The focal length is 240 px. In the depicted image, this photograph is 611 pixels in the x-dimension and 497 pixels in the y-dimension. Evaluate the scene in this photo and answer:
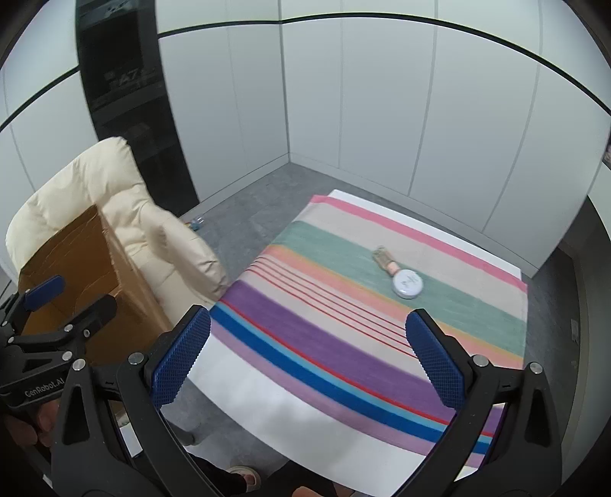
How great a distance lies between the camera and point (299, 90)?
48.31 inches

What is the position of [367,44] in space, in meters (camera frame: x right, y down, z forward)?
(0.289, -0.935, 0.798)

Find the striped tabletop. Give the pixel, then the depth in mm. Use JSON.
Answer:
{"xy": [344, 344], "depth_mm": 333}

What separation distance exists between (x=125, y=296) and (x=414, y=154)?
1.231 metres

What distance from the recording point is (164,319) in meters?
0.360

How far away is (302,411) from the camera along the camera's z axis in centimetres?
26.3

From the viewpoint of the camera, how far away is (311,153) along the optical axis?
1.505 m

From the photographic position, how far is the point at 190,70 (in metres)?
0.783

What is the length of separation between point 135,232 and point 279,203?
88.5cm

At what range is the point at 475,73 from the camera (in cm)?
58.3

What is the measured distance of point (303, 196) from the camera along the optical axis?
4.506 ft

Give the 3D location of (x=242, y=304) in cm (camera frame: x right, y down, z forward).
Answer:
(-11.1, 10.8, 38.5)

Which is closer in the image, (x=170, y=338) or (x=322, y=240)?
(x=170, y=338)

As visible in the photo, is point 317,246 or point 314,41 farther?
point 314,41

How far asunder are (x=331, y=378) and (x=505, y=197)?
1114 mm

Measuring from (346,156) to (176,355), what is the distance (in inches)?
55.59

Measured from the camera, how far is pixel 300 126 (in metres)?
1.416

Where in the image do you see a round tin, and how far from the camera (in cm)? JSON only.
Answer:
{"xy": [408, 283], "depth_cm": 38.5}
